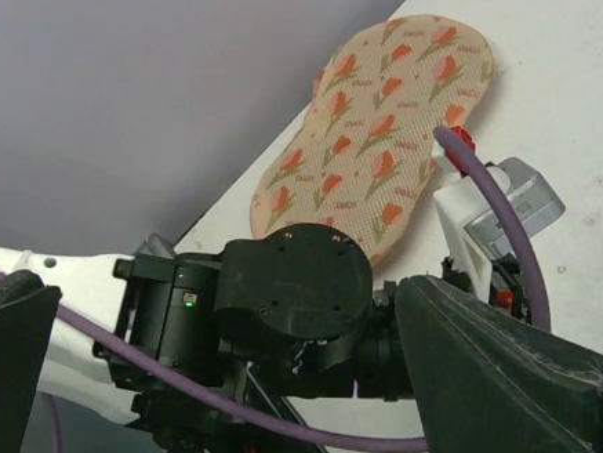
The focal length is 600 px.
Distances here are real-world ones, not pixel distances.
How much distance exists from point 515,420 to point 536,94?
55.1 cm

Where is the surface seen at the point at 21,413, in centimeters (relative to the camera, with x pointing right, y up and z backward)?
(-6.1, -4.1, -12.4)

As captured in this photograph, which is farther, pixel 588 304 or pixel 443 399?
pixel 588 304

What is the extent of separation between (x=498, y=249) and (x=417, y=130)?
0.992 ft

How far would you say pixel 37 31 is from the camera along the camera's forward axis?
0.56 m

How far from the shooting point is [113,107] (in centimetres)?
64.6

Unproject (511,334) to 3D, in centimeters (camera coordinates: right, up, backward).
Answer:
(3.4, -1.8, -10.4)

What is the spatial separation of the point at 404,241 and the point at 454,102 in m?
0.14

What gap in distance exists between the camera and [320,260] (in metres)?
0.27

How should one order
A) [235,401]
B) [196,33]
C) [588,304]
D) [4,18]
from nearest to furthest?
[235,401] < [588,304] < [4,18] < [196,33]

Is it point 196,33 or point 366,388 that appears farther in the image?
point 196,33

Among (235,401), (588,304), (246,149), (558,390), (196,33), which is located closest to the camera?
(558,390)

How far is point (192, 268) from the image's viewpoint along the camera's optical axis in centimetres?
34.4

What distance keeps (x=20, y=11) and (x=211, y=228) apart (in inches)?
12.47

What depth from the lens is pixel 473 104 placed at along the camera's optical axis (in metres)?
0.58

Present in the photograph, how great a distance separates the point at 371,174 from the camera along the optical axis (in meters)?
0.58

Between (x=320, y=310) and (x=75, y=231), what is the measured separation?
521 mm

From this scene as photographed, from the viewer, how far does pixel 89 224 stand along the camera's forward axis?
70.4 centimetres

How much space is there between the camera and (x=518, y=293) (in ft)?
1.01

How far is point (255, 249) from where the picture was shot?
274 mm

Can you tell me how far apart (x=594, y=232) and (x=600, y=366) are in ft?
1.48

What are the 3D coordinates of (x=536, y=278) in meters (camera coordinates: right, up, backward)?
(0.107, -0.024, -0.290)

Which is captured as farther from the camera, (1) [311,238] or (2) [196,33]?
(2) [196,33]
